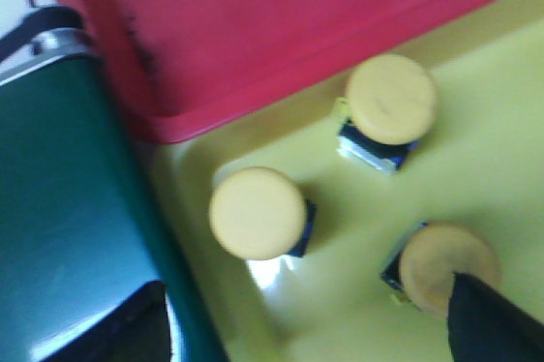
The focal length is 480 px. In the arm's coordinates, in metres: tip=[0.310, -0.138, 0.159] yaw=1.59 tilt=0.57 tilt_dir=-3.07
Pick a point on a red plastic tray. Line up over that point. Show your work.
Red plastic tray: at (205, 43)
Where the gripper would land: (327, 298)
Error right in the image ≈ -0.068 m
Error up in the image ≈ 0.150 m
Image right, in the arm's axes = (cos(yaw), sin(yaw)) = (cos(1.59), sin(1.59)) = (-0.019, 1.000)
Image up, in the arm's axes = (-sin(yaw), cos(yaw)) = (-1.000, -0.019)
Move = error right * image right + error up * image up = -0.068 * (-0.019, 1.000) + 0.150 * (-1.000, -0.019) = (-0.149, -0.071) m
Goal = tip + move = (0.310, -0.138) + (-0.149, -0.071) = (0.161, -0.209) m
Length of the move = sqrt((-0.149)^2 + (-0.071)^2) = 0.165 m
Already lined up (within 0.02 m)? 0.165 >= 0.02, so no
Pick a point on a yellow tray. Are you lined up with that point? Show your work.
Yellow tray: at (517, 162)
Where the gripper would land: (327, 298)
Error right in the image ≈ 0.107 m
Error up in the image ≈ 0.072 m
Image right, in the arm's axes = (cos(yaw), sin(yaw)) = (cos(1.59), sin(1.59)) = (-0.019, 1.000)
Image up, in the arm's axes = (-sin(yaw), cos(yaw)) = (-1.000, -0.019)
Move = error right * image right + error up * image up = 0.107 * (-0.019, 1.000) + 0.072 * (-1.000, -0.019) = (-0.074, 0.106) m
Goal = tip + move = (0.310, -0.138) + (-0.074, 0.106) = (0.236, -0.032) m
Length of the move = sqrt((-0.074)^2 + 0.106^2) = 0.129 m
Lined up (within 0.02 m)? 0.129 >= 0.02, so no
